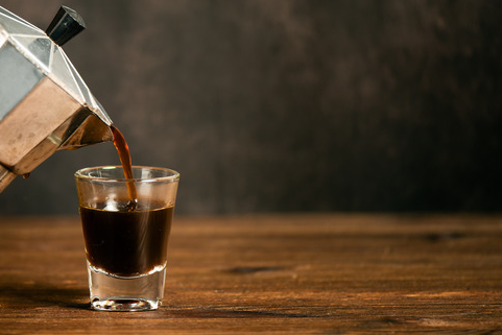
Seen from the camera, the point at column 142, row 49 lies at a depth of 80.8 cm.
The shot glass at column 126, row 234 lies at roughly 51.3 cm from the camera.
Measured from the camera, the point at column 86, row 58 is 80.4 cm away.
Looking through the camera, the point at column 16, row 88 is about 47.6 cm away.
